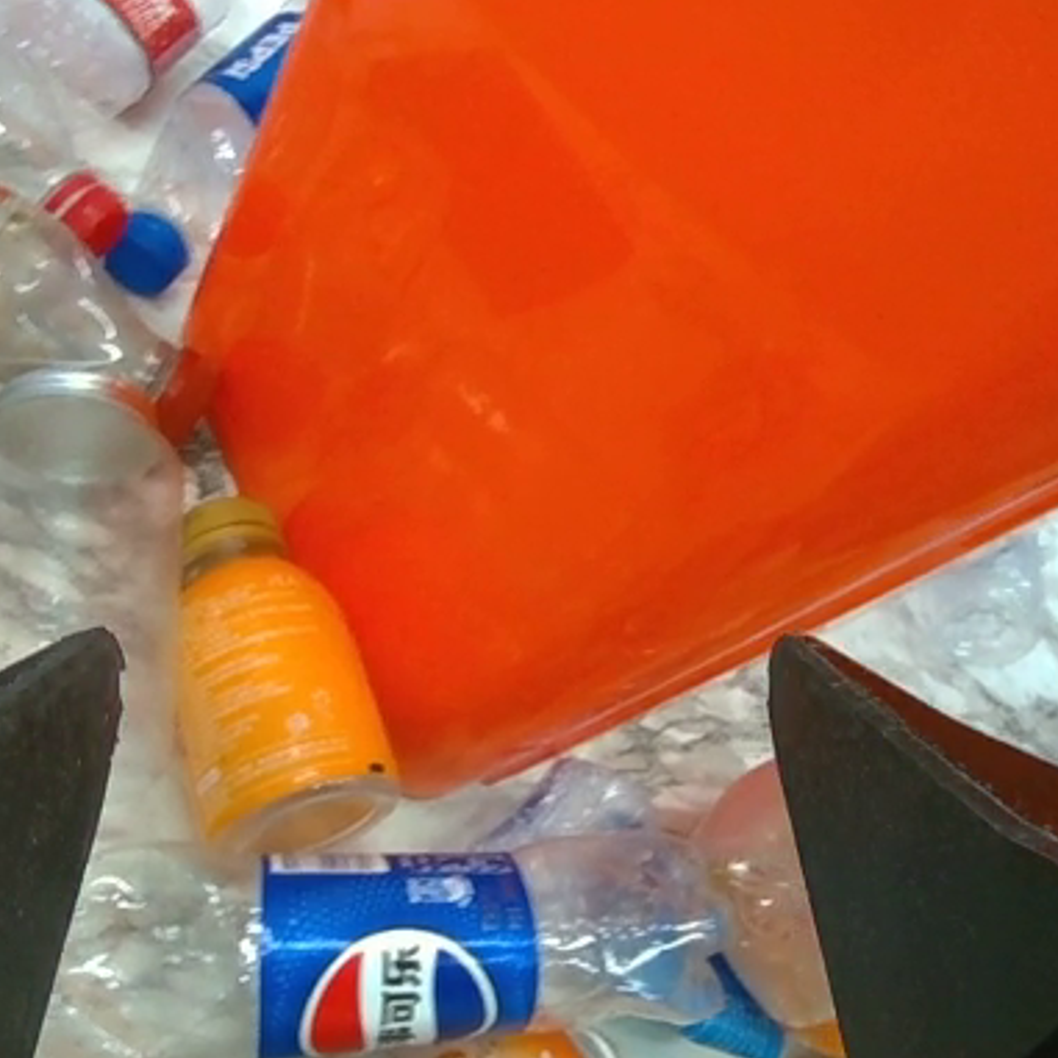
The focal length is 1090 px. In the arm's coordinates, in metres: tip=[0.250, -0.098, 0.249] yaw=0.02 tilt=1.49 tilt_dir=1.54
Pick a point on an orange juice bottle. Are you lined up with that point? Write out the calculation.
Orange juice bottle: at (281, 731)
Where the gripper would land if it went straight down: (99, 948)
Error right in the picture: about 0.037 m
Error up in the picture: about 0.063 m
Picture right, in the arm's axes = (cos(yaw), sin(yaw)) = (cos(0.02), sin(0.02)) = (1.000, 0.020)
Picture up, in the arm's axes = (-sin(yaw), cos(yaw)) = (-0.020, 1.000)
Move = error right * picture right + error up * picture up = 0.037 * (1.000, 0.020) + 0.063 * (-0.020, 1.000) = (0.036, 0.064) m
Goal = tip + move = (0.250, -0.098) + (0.036, 0.064) = (0.286, -0.034) m
Distance to move = sqrt(0.036^2 + 0.064^2) = 0.073 m
Lined up (within 0.02 m)? 0.073 >= 0.02, so no
